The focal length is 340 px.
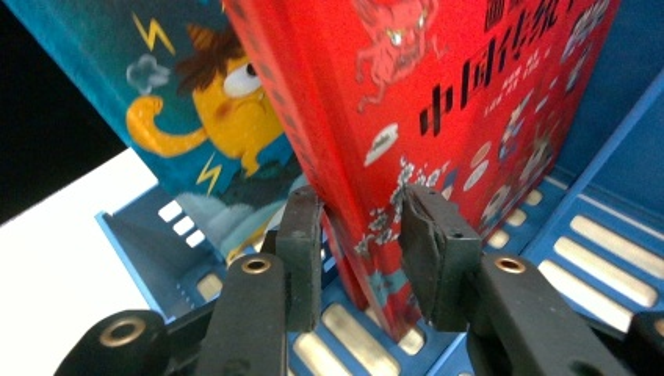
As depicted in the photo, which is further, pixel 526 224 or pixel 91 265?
pixel 91 265

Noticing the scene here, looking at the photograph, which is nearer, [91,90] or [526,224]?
[91,90]

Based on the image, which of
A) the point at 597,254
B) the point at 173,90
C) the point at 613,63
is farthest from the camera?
the point at 597,254

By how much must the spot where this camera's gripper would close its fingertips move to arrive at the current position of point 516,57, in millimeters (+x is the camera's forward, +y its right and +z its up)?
(4, 55, 52)

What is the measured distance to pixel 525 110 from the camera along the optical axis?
16.6 cm

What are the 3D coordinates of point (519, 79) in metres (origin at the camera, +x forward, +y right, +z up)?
(0.134, 0.075, 0.043)

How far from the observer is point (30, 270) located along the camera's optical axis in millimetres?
273

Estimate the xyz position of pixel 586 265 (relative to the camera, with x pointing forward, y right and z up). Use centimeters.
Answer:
(22.2, 16.8, -5.1)

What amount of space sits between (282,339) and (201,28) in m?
0.145

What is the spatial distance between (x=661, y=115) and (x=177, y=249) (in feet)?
1.004

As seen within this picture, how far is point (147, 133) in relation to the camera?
0.531 ft

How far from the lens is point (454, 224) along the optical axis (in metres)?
0.077

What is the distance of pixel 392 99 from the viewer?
0.079 metres

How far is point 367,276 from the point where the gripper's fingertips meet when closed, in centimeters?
3.1

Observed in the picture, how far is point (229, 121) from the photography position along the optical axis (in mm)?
185

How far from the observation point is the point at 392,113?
0.082m

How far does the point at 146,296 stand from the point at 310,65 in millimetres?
131

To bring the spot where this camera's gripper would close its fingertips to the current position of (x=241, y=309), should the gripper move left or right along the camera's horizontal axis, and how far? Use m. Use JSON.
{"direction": "left", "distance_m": 0.024}

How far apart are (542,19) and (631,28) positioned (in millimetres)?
113

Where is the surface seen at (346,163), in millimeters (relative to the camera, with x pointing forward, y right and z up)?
(80, 4, 6)

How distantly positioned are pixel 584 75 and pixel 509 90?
11.0 cm

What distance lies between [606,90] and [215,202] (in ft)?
0.819

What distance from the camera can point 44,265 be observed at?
0.274 meters

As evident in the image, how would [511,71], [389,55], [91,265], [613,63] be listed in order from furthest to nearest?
[91,265] > [613,63] > [511,71] > [389,55]

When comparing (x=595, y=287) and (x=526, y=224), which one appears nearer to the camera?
(x=595, y=287)

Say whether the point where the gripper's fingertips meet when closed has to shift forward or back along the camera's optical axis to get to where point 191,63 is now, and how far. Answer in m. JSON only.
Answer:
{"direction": "forward", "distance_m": 0.043}

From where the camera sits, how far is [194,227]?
0.230 meters
